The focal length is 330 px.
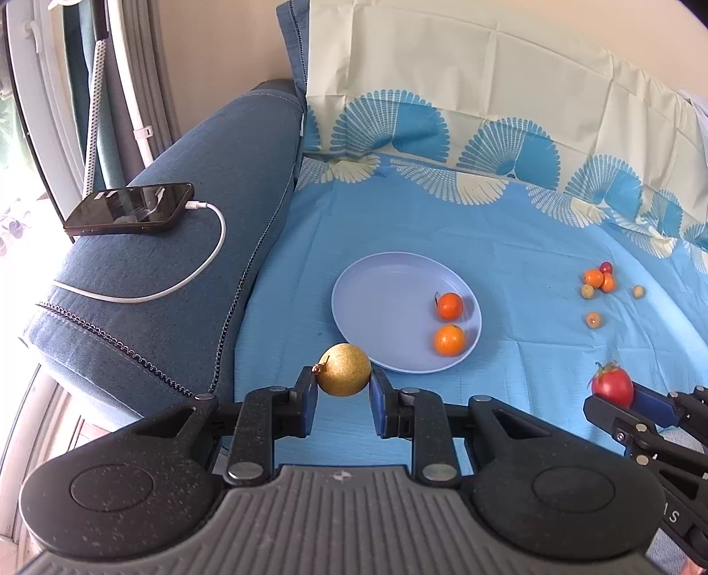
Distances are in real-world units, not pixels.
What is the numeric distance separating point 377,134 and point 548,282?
0.457 m

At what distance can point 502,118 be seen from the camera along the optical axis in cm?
59.4

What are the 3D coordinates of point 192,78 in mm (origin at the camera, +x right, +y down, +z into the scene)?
(-463, -659, 756)

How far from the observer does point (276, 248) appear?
1.629 ft

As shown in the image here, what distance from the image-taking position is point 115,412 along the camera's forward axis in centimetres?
23.6

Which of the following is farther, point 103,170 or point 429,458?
point 103,170

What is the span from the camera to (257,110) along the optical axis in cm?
54.5

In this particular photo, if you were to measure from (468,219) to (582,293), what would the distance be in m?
0.259

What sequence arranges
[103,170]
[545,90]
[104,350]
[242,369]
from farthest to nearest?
[103,170], [545,90], [242,369], [104,350]

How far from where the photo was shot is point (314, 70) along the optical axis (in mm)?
579

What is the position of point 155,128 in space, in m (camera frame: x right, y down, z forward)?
(-0.561, -0.496, 0.763)

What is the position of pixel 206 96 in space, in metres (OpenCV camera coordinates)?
(-0.424, -0.612, 0.804)

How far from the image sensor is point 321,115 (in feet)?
2.040

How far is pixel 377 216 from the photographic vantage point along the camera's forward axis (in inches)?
22.63

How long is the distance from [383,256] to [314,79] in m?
0.435

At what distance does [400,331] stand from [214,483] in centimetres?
36.9

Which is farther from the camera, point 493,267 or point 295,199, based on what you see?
point 295,199

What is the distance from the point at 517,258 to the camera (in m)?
0.528

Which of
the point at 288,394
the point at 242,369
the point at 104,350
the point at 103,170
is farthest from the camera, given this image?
the point at 103,170

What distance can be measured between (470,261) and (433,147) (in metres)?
0.308

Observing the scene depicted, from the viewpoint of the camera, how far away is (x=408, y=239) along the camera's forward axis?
1.769 feet

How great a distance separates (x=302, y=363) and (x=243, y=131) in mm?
386

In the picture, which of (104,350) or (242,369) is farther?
(242,369)
